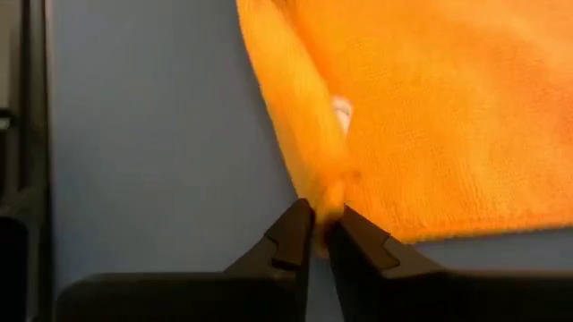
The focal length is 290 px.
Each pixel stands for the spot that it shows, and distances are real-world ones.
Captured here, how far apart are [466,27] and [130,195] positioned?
15.9cm

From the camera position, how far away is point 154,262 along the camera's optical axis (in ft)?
0.339

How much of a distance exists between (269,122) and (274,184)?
0.089 feet

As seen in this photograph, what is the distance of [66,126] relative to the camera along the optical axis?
13.4cm

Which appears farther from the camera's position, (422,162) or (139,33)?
(139,33)

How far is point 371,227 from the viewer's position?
7.9cm

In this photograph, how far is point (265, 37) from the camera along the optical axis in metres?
0.132

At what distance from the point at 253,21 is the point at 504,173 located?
12.4 centimetres

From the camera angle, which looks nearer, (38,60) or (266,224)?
(266,224)

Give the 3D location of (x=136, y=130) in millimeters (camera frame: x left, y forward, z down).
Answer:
(66, 128, -14)

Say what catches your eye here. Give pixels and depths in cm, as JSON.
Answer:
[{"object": "small white tag", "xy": [341, 113], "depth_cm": 12.5}]

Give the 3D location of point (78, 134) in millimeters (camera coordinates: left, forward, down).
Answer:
(94, 131, -13)

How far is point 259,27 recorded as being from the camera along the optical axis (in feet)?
0.444

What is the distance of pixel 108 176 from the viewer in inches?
4.73

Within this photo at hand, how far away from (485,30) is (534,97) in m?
0.035

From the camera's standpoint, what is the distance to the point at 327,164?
105 millimetres

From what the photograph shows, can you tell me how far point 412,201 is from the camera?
0.105 metres
